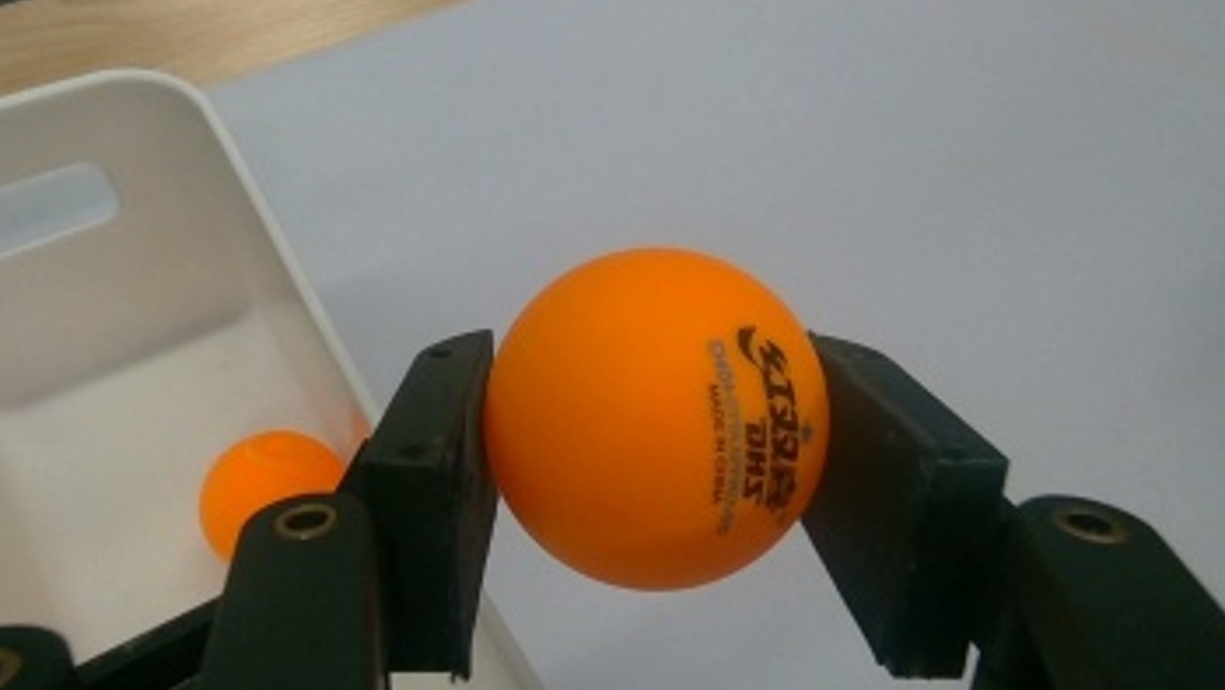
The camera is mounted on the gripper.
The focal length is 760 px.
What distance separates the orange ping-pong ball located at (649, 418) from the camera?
about 0.082 m
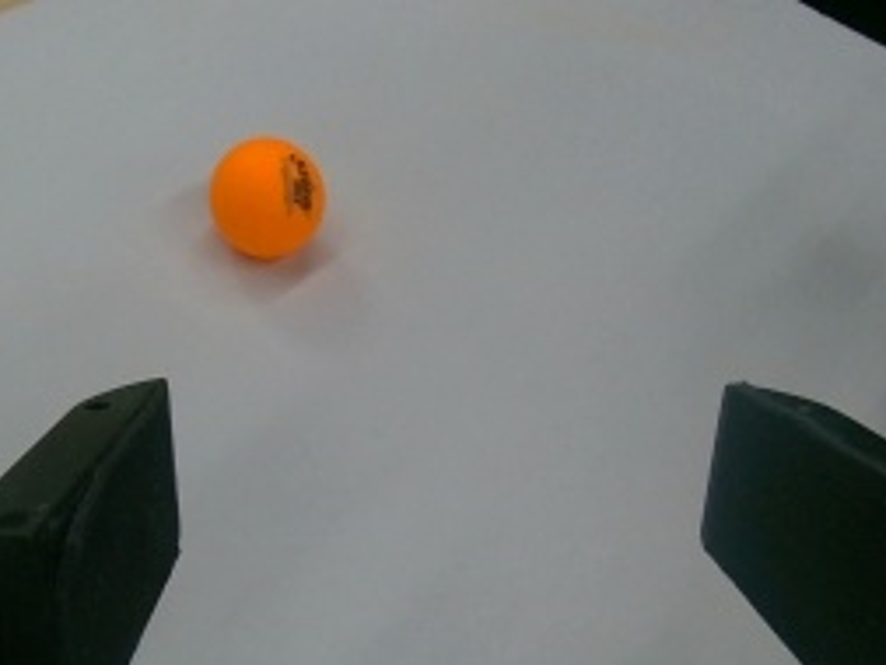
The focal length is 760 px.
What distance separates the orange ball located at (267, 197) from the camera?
about 0.249 m
